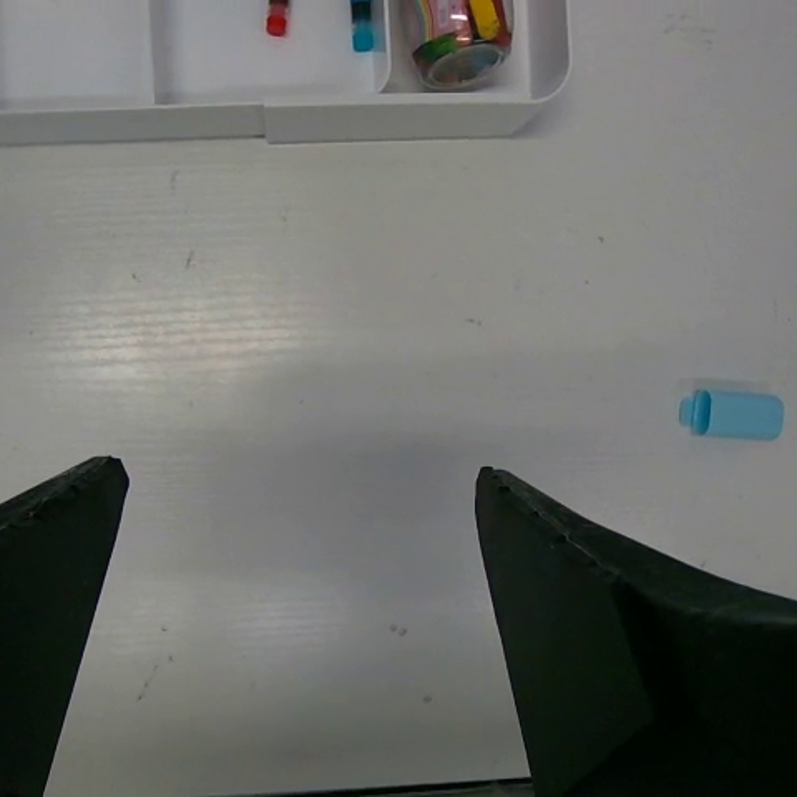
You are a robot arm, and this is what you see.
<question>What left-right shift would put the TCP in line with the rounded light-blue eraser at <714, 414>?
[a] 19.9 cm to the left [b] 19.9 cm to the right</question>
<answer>b</answer>
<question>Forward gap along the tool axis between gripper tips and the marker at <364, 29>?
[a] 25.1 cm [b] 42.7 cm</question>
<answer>a</answer>
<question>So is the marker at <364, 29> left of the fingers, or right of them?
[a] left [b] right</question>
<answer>b</answer>
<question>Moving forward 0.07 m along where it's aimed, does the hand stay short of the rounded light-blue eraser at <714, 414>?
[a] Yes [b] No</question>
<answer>a</answer>
